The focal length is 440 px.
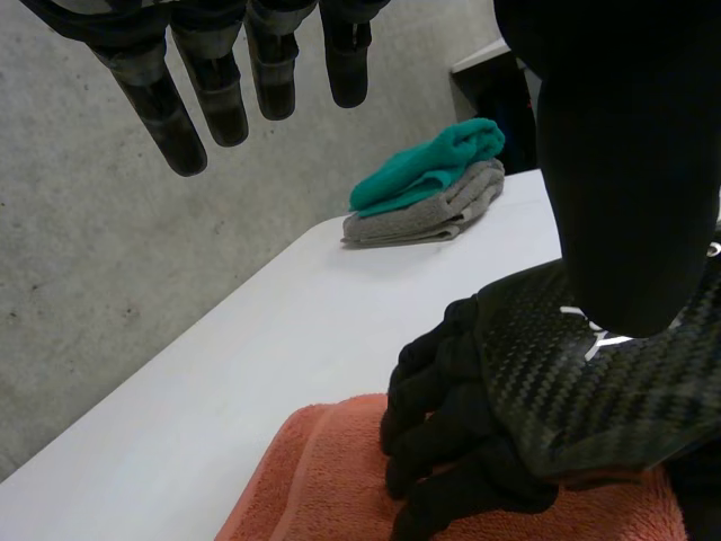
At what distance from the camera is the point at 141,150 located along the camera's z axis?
0.67 m

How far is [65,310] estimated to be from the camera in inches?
22.36

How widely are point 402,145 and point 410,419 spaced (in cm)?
117.2

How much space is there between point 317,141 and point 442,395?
0.87 metres

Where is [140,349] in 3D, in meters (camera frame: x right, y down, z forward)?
(-0.322, 0.110, 0.639)

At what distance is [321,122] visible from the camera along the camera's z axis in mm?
1014

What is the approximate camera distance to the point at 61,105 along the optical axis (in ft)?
1.92

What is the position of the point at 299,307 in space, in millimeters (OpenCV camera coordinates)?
(-82, 43, 583)

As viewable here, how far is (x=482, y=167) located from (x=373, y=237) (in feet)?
0.60

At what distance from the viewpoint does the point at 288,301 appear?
2.033ft

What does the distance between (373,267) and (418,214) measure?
0.09 meters

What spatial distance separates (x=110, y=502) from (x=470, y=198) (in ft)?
1.65

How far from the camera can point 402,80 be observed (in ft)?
4.36

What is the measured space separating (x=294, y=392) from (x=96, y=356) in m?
0.35

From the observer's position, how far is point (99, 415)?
1.800 ft

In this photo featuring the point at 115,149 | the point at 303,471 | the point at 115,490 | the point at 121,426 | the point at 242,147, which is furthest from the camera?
the point at 242,147

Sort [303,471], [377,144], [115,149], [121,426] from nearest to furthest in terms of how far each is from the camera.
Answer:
[303,471] < [121,426] < [115,149] < [377,144]

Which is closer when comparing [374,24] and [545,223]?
[545,223]

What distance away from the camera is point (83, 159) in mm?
602

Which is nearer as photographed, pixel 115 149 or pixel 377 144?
pixel 115 149

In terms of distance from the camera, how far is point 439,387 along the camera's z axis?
207 millimetres

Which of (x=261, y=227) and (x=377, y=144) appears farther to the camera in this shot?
(x=377, y=144)

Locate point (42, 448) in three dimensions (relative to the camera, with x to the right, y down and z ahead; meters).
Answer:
(-0.389, 0.212, 0.534)
